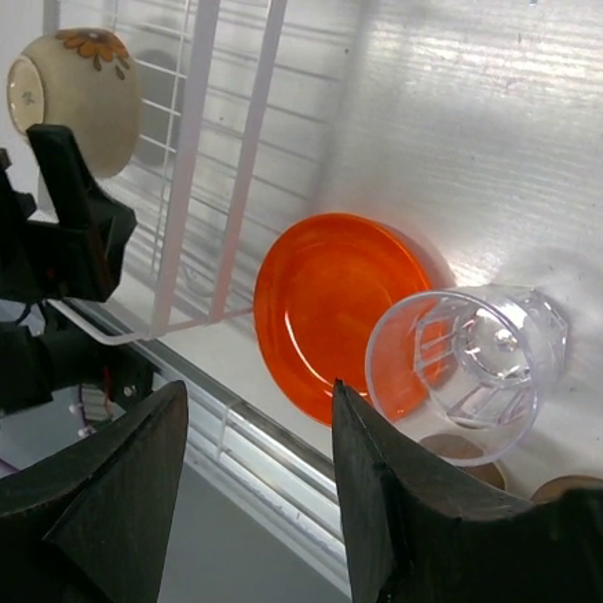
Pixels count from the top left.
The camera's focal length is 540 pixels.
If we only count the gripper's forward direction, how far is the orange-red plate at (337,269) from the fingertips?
approximately 19.0 centimetres

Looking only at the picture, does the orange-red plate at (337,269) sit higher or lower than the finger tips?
higher

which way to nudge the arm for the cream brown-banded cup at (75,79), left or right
left

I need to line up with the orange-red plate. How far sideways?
right by 4.6 centimetres

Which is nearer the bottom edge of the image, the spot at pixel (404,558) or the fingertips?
the spot at pixel (404,558)

